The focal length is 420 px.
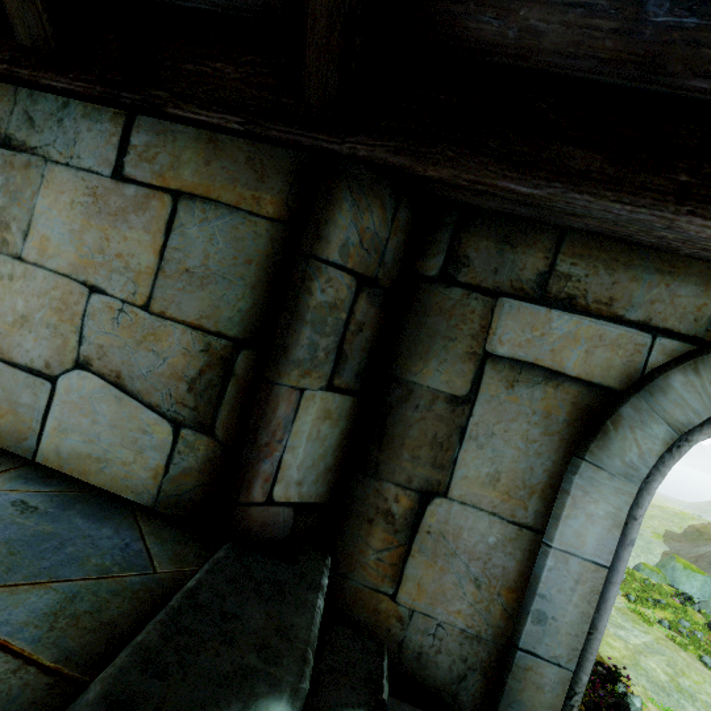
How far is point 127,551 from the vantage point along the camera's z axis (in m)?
1.34

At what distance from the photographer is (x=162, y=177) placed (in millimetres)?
1603

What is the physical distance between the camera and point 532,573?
67.6 inches

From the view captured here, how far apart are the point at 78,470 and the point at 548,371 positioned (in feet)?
6.31

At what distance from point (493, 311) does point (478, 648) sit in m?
1.35

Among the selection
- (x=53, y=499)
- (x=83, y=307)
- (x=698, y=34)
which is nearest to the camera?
(x=698, y=34)

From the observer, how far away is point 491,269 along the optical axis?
1717 mm

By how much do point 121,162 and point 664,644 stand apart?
3397 cm

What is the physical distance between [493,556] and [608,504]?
0.48m

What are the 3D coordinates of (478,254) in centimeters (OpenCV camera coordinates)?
(49, -41, 172)

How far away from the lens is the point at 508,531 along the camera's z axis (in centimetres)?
173

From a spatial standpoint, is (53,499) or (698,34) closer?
(698,34)

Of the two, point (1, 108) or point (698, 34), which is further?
point (1, 108)

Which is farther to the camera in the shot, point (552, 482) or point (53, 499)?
point (552, 482)

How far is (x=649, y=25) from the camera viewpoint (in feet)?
3.97

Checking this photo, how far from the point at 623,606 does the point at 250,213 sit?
35600 mm

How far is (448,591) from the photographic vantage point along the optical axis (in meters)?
1.76

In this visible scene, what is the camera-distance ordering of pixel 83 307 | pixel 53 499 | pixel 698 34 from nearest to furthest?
pixel 698 34
pixel 53 499
pixel 83 307

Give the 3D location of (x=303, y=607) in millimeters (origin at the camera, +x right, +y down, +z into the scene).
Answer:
(-164, 778, 1314)

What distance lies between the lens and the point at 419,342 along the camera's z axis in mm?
1754

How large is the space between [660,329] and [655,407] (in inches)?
11.5

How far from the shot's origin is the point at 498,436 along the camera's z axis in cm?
173

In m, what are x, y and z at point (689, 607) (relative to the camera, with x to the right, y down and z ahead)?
(23.05, 17.45, 30.96)
